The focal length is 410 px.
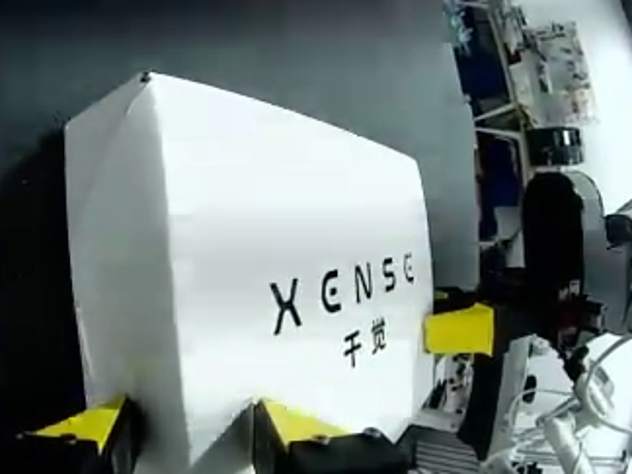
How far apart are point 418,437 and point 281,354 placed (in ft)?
6.364

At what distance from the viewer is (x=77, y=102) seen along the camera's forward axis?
0.110 m

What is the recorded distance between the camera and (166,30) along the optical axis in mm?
142

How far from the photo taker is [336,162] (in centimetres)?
15.8

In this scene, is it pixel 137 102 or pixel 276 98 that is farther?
pixel 276 98

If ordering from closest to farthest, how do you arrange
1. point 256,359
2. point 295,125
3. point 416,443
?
point 256,359, point 295,125, point 416,443

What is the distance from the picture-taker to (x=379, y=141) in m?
0.306

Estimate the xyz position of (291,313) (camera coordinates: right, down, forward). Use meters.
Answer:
(-0.007, 0.023, 0.125)

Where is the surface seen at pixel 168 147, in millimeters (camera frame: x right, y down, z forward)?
(-34, -22, 91)

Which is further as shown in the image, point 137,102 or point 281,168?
point 281,168

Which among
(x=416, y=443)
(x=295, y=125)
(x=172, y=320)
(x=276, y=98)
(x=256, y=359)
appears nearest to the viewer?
(x=172, y=320)

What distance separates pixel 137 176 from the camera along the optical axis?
0.091 m

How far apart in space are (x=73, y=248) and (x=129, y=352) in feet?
0.117

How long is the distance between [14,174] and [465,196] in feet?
1.863

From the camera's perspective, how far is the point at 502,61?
3.845 m

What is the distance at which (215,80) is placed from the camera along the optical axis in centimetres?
16.3

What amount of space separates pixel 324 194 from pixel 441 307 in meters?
0.149

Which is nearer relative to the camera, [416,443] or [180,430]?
[180,430]

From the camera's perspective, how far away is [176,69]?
14.6 cm

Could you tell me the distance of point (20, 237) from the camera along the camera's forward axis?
94 mm

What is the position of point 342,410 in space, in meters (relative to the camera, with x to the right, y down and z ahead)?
(0.013, 0.066, 0.150)

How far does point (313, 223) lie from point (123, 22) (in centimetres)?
10.1

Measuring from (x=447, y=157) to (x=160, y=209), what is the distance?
1.517 feet
